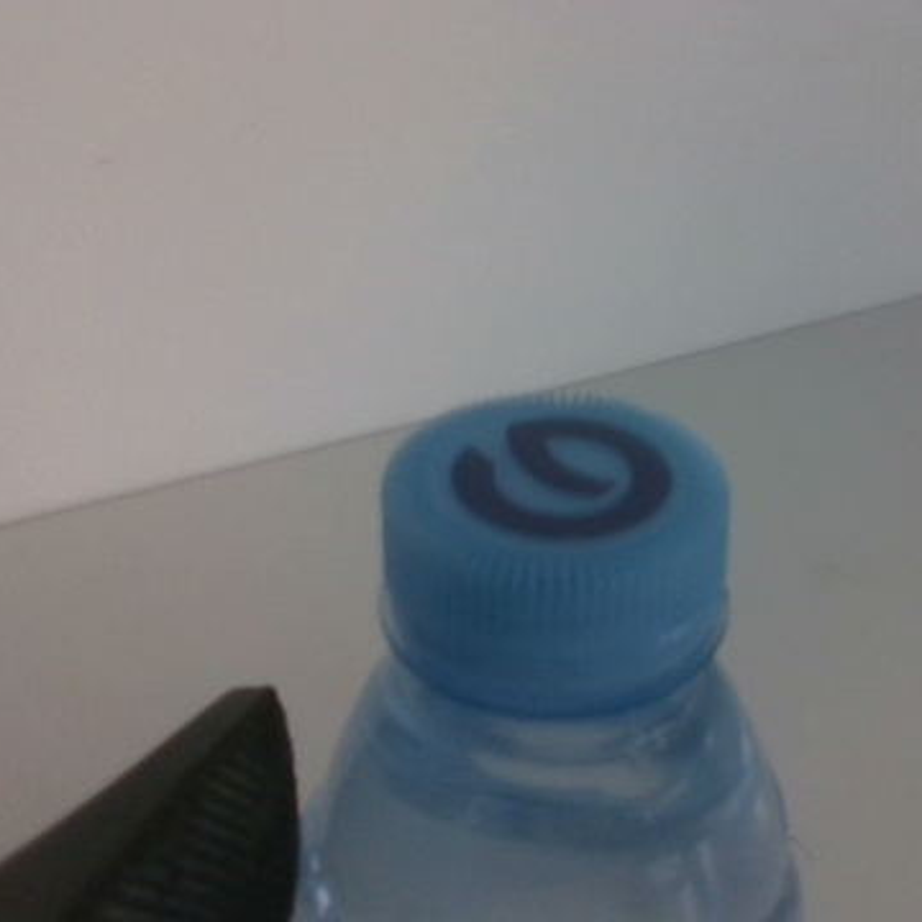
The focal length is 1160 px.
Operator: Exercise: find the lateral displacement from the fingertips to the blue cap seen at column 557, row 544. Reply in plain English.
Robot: Close to 2.2 cm left.
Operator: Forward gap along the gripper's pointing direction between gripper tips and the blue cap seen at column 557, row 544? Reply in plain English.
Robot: Approx. 23.3 cm.
